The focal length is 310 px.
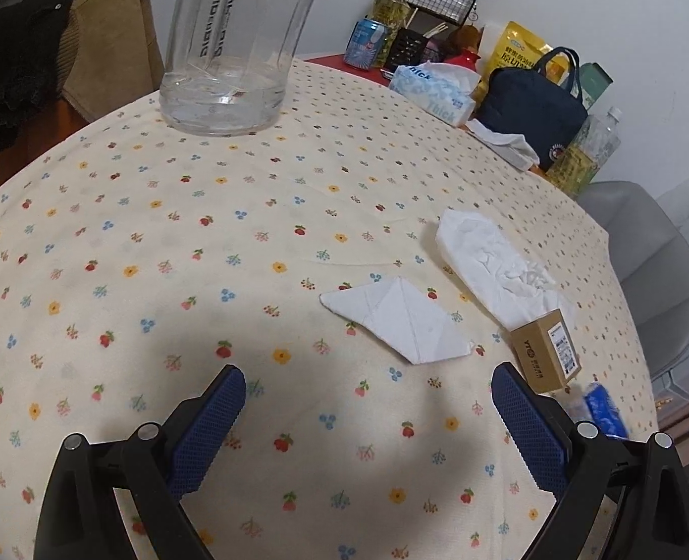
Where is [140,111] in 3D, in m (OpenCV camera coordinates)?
(-0.196, -0.156, 0.214)

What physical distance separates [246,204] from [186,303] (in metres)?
0.078

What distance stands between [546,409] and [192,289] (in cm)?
15.2

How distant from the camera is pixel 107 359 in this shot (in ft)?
0.333

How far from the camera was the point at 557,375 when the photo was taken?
14.5 cm

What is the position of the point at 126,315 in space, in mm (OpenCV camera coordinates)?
(-100, 16, 116)

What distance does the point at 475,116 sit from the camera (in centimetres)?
57.8

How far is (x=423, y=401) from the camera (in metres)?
0.140

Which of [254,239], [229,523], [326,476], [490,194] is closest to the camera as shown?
[229,523]

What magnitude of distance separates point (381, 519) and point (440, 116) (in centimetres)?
51.6

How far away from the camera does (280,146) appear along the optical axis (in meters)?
0.238

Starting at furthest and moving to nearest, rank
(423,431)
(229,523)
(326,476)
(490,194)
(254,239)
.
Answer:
(490,194) > (254,239) > (423,431) > (326,476) > (229,523)

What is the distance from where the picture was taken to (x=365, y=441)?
0.394 feet

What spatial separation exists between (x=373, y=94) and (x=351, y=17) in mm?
579

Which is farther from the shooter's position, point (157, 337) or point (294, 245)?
point (294, 245)

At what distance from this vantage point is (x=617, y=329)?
0.257 m

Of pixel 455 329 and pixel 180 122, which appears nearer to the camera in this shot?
pixel 455 329

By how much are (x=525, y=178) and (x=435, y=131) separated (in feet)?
0.576

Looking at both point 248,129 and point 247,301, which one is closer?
point 247,301

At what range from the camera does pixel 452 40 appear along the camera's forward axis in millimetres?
620

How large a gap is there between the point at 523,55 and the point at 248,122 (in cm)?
71.7

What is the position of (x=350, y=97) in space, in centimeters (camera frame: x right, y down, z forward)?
(0.4, -25.3, 37.8)

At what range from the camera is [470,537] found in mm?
98
